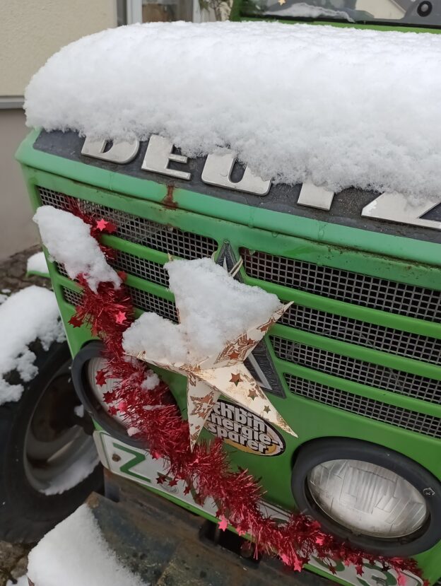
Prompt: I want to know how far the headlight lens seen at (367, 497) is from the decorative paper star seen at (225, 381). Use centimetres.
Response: 26.6 cm.

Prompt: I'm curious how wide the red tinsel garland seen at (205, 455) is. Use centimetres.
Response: 10.0 cm.

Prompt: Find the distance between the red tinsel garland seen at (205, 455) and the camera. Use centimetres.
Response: 101.6 cm.

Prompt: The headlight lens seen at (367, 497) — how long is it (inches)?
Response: 6.6 in.

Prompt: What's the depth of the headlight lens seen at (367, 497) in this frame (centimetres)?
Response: 99.9 cm.

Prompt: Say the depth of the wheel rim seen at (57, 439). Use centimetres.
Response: 152.7 cm.

